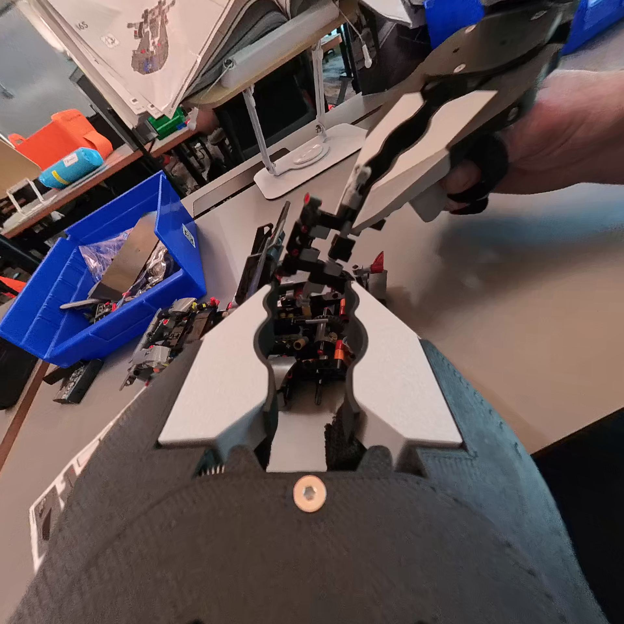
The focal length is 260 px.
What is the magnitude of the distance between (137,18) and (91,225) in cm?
32.1

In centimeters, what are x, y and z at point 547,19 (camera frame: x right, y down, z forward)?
(12.6, -15.6, 14.0)

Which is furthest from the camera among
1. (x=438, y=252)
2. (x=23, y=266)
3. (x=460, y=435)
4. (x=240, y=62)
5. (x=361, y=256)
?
(x=23, y=266)

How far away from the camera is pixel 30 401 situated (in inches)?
14.52

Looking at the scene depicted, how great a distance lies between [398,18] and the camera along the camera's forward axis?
394 mm

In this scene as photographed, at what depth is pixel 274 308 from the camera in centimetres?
12.5

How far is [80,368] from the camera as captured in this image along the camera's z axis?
0.35m

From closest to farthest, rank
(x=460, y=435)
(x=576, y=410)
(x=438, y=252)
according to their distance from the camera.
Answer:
(x=460, y=435) < (x=576, y=410) < (x=438, y=252)

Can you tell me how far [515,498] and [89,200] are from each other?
2179 mm

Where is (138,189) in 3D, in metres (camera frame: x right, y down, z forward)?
(-0.317, -0.223, 0.479)

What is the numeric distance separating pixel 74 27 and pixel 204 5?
15.7 centimetres

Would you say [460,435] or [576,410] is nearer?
[460,435]

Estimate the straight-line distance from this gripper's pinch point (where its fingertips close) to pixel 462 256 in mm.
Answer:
168

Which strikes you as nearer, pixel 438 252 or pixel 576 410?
pixel 576 410

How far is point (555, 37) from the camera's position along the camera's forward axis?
0.476ft

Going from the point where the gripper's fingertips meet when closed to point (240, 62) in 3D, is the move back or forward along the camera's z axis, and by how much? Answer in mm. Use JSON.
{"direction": "forward", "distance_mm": 184}

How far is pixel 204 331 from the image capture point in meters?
0.25

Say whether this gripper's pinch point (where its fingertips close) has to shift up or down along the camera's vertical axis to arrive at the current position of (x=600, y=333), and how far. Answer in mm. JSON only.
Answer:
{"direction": "down", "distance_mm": 29}

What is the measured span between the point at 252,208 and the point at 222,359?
450mm

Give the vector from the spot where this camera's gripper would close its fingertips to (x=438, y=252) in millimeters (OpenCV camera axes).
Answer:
(122, -43, 102)

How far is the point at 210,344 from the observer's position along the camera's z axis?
90 millimetres

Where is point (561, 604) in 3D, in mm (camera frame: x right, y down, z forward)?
(38, 45, 40)

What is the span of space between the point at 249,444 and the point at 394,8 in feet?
2.00

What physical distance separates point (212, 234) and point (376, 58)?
510 mm

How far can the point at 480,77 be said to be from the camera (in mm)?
152

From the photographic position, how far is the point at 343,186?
0.40 m
